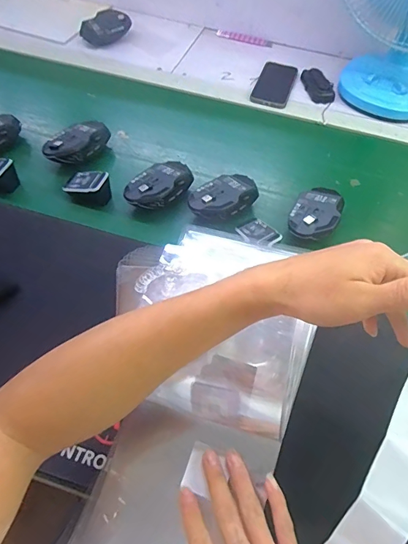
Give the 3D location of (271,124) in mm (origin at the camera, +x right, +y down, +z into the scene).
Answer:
(135, -292, 743)

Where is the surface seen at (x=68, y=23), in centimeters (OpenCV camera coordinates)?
(-34.2, -63.1, 97.7)

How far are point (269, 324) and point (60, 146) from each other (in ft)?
1.55

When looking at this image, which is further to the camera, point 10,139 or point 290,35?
point 290,35

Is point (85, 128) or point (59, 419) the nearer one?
point (59, 419)

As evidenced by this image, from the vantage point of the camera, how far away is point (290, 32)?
87.3 centimetres

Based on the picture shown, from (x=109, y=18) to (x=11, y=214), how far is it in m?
0.54

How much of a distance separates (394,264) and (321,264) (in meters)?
0.05

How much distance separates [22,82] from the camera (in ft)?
2.83

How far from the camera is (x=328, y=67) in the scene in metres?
0.83

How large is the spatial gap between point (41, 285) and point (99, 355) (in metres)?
0.31

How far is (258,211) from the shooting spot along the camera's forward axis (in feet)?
2.06

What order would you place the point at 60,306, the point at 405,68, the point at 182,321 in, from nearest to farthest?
the point at 182,321
the point at 60,306
the point at 405,68

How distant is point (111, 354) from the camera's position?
30.1 cm

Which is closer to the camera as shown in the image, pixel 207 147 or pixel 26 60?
pixel 207 147

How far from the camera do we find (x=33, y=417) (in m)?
0.30

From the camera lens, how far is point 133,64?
84.5 cm

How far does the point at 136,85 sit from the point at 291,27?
393 mm

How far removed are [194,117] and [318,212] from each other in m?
0.36

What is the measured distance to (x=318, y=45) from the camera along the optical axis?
88.1 cm

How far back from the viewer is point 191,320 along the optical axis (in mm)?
289

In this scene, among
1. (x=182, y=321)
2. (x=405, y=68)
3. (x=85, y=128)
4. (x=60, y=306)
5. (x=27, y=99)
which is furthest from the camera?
(x=27, y=99)

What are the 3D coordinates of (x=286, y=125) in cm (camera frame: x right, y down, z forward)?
(16.4, -29.1, 74.3)
